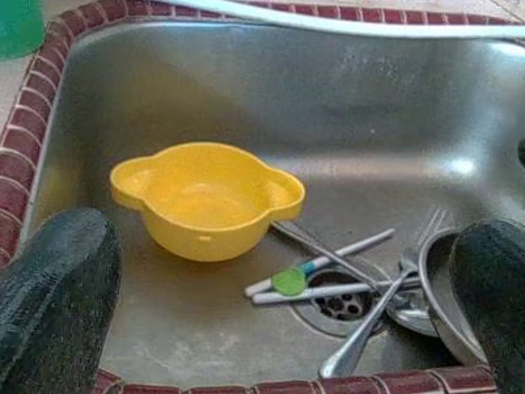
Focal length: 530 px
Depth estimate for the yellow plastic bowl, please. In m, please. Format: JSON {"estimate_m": 0.407}
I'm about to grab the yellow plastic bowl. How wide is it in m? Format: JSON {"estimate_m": 0.134}
